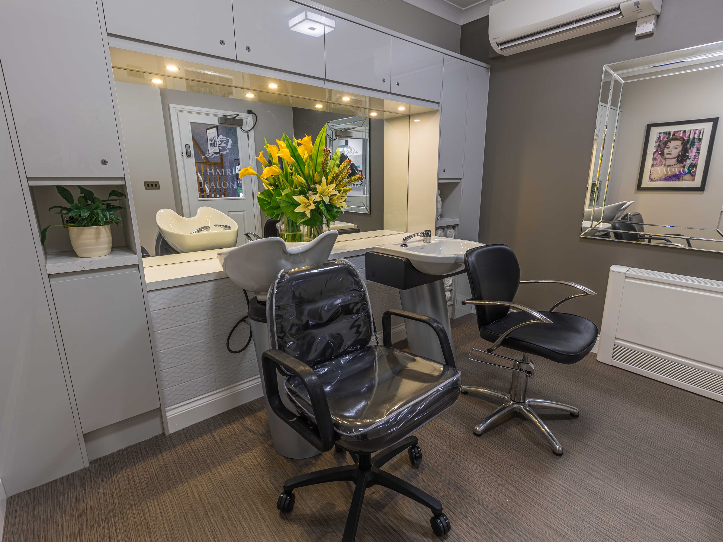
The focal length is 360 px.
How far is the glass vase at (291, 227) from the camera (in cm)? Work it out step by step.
Edge pixels: (286, 216), (286, 242)
Actual span ≈ 15.9 cm
Span in the image = 242 − 216 = 26 px
Depth = focal length × actual span / span in the image = 360 × 15.9 / 26 = 220.2 cm
